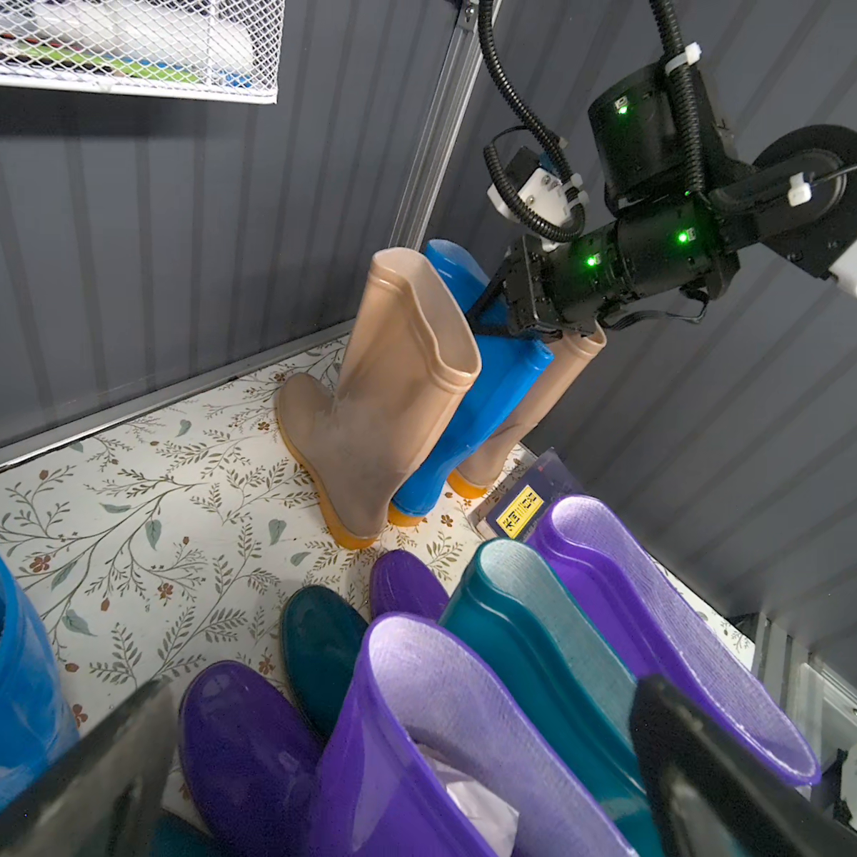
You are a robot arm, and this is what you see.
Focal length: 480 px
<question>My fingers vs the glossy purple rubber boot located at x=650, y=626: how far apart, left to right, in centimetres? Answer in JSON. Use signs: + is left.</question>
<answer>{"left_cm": -13.0}</answer>
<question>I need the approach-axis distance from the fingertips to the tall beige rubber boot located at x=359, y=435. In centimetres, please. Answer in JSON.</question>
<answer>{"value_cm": 34.4}</answer>
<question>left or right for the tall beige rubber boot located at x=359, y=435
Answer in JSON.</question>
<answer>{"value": "left"}</answer>
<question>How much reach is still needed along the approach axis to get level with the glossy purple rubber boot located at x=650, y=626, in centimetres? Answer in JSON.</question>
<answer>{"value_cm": 11.7}</answer>
